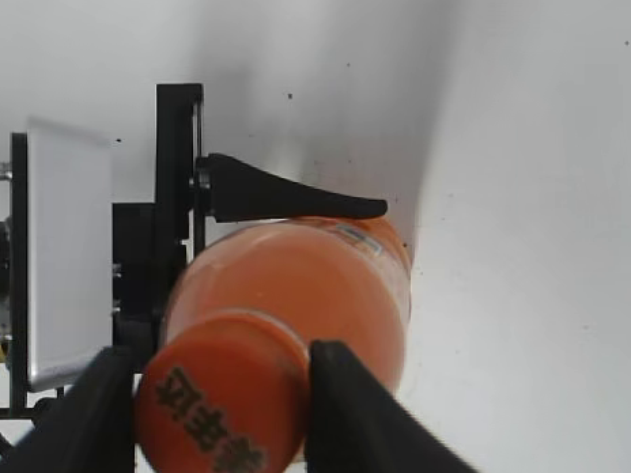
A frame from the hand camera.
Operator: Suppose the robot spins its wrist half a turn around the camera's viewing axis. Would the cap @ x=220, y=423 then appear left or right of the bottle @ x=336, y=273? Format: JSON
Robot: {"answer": "right"}
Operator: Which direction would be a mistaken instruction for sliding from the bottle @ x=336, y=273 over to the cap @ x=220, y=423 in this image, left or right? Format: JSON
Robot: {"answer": "right"}
